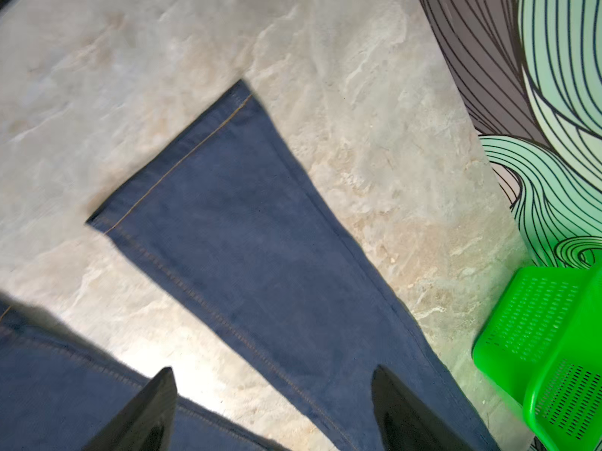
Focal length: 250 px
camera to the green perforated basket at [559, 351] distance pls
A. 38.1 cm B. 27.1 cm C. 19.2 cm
A
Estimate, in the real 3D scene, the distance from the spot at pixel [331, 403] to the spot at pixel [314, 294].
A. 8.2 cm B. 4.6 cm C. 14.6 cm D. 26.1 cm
C
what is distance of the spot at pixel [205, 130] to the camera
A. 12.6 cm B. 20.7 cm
B
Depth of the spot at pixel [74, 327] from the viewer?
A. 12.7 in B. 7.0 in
B
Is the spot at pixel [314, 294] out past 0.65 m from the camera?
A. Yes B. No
B
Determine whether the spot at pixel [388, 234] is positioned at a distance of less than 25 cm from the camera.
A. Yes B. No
B
